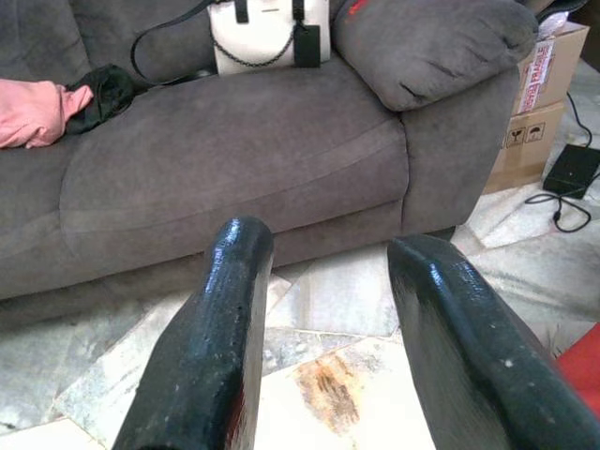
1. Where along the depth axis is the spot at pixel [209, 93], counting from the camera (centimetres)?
87.2cm.
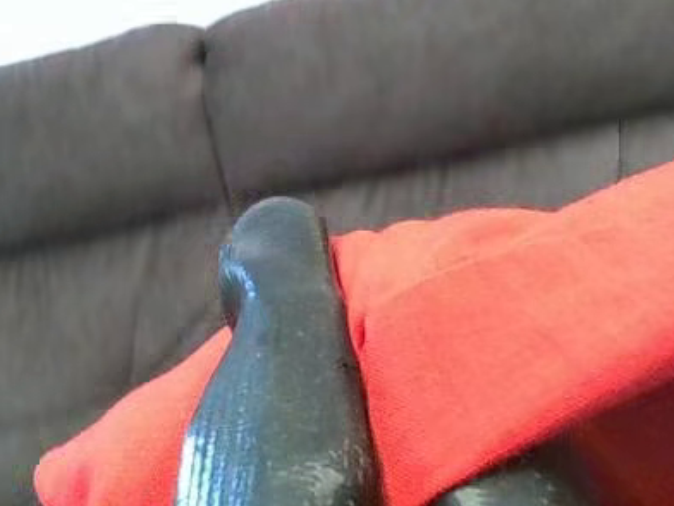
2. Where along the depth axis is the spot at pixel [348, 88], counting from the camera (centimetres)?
71.2cm.
